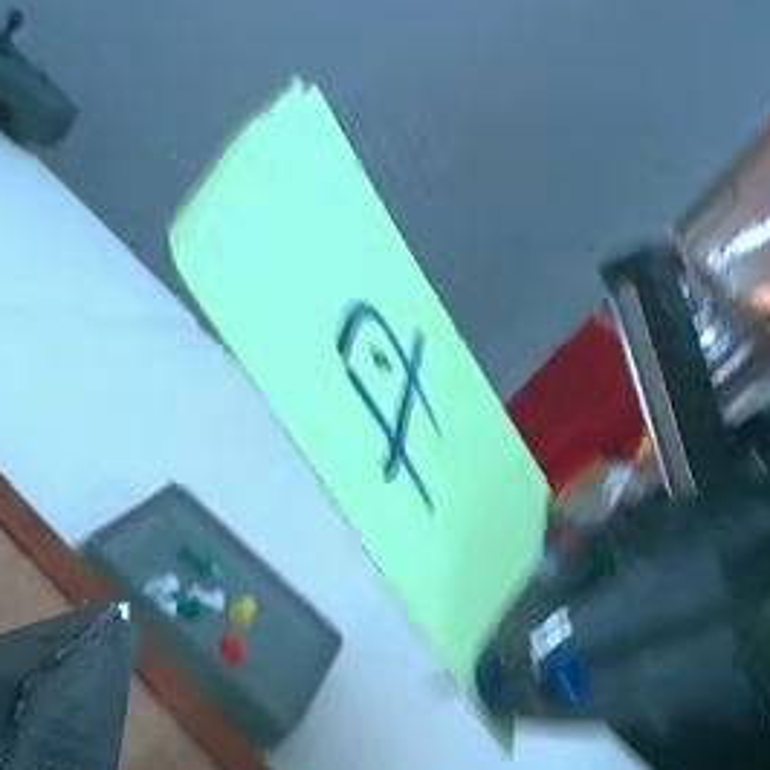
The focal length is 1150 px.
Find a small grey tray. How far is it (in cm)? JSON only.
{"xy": [212, 623], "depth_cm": 37.1}
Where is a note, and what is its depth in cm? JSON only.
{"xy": [363, 400], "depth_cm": 14.5}
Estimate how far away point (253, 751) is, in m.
0.313
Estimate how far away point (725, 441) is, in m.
0.197
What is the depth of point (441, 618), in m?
0.143
